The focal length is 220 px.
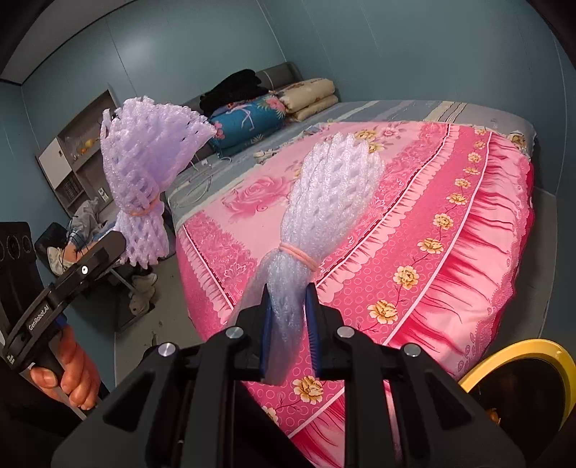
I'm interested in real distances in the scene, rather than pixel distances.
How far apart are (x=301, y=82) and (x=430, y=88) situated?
4.094 ft

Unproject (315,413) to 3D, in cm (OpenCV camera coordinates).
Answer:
(3.8, 26.3, 24.4)

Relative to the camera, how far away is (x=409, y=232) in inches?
17.27

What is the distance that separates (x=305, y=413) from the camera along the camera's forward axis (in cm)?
24.9

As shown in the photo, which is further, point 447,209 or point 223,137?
point 223,137

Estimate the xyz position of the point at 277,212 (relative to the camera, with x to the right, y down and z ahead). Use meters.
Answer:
(-0.041, -0.071, 0.721)

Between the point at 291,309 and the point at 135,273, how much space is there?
6.689ft

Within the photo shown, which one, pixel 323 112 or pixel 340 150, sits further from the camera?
pixel 323 112

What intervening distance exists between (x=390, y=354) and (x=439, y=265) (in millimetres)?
368

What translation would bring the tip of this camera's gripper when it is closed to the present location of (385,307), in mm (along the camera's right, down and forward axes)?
(162, 88, 208)

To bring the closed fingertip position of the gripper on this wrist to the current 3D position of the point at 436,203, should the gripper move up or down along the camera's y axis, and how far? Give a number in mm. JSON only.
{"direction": "up", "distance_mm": 111}

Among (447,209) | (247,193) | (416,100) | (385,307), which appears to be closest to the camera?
(385,307)

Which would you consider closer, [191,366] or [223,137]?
[191,366]

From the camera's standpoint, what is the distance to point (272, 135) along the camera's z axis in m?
1.644

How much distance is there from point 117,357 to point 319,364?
177.5cm

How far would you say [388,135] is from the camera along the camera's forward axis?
2.705 feet

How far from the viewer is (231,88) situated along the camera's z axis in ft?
4.743

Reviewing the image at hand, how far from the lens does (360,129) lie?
0.976m

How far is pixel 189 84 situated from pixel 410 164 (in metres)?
2.181

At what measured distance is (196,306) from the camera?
0.528 m

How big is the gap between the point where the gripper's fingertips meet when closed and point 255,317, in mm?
44

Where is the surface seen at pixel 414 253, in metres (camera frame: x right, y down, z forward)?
(0.249, 0.038, 0.394)

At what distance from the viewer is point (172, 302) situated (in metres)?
1.282

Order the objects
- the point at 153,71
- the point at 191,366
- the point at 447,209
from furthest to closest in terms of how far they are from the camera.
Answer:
the point at 153,71 > the point at 447,209 > the point at 191,366

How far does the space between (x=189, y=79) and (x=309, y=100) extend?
4.067ft

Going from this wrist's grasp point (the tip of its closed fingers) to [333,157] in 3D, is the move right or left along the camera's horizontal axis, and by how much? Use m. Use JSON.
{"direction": "right", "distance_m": 0.021}

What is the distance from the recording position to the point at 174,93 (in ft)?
5.396
